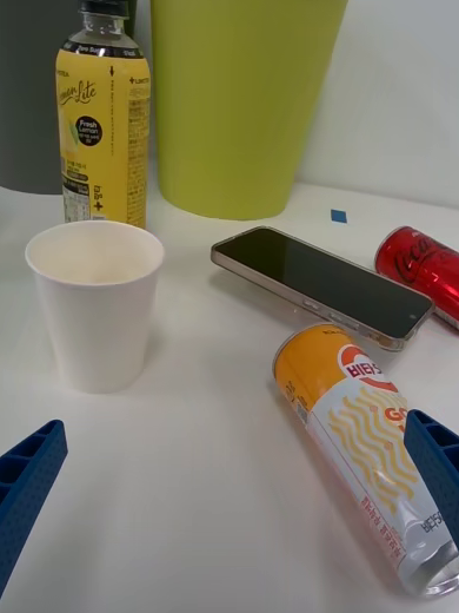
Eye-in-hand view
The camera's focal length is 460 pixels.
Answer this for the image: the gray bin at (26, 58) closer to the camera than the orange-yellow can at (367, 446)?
no
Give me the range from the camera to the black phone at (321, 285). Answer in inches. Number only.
13.1
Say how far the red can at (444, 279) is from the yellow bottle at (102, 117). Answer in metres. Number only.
0.285
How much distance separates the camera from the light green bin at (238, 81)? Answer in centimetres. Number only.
41.7
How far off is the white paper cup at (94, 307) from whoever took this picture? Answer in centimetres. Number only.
22.7
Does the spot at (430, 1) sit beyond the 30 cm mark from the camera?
yes
